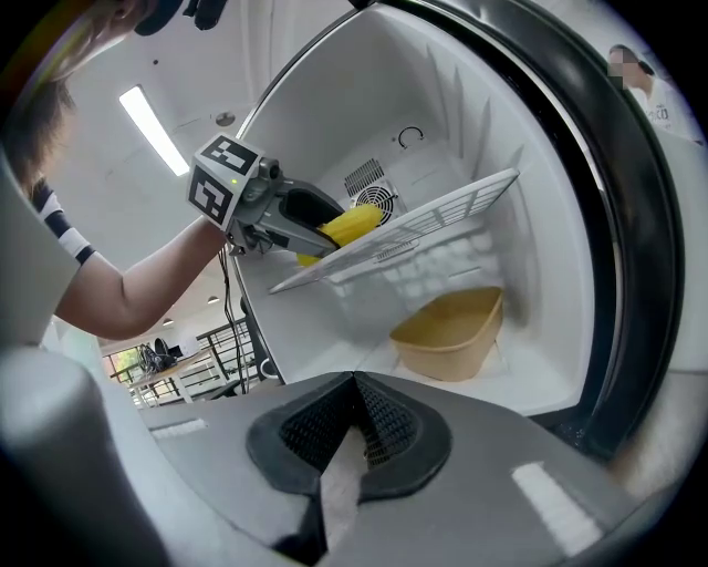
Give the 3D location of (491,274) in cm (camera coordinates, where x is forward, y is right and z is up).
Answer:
(23.3, 22.8, 1.8)

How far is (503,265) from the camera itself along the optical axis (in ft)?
0.678

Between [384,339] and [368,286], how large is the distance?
12.1 centimetres

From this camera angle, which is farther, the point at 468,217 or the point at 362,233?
the point at 468,217

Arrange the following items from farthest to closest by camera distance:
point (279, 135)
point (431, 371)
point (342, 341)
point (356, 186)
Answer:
point (342, 341), point (356, 186), point (279, 135), point (431, 371)

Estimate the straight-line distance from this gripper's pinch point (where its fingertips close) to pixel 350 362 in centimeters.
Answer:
19.4

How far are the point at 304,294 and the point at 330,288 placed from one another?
7.7 cm

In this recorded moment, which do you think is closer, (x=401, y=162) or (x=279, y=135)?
(x=279, y=135)

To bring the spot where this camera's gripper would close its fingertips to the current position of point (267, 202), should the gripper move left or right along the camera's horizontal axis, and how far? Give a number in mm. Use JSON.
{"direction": "left", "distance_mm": 94}

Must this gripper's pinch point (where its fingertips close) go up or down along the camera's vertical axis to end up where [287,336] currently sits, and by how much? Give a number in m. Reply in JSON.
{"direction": "down", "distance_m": 0.042}

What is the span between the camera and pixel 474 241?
0.791 ft

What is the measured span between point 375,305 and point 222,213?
12.59 inches

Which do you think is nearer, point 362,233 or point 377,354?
point 362,233

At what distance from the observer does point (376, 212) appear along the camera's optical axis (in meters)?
0.184

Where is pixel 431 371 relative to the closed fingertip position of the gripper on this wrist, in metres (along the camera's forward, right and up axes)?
(0.050, 0.089, -0.039)

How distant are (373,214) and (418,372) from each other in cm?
19.2

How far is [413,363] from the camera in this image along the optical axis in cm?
17.9

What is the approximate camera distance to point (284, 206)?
18.6 cm

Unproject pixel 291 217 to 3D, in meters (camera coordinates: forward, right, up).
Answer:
(0.181, -0.073, 0.079)

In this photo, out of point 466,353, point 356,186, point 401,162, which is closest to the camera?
point 466,353

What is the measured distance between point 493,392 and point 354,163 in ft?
1.427

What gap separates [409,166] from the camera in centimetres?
26.2

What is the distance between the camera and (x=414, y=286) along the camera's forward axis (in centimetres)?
31.7

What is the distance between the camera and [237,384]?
0.823m

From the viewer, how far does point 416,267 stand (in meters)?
0.307

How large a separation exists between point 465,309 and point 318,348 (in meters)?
0.290

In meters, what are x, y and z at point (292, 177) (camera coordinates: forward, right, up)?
(0.324, -0.137, 0.239)
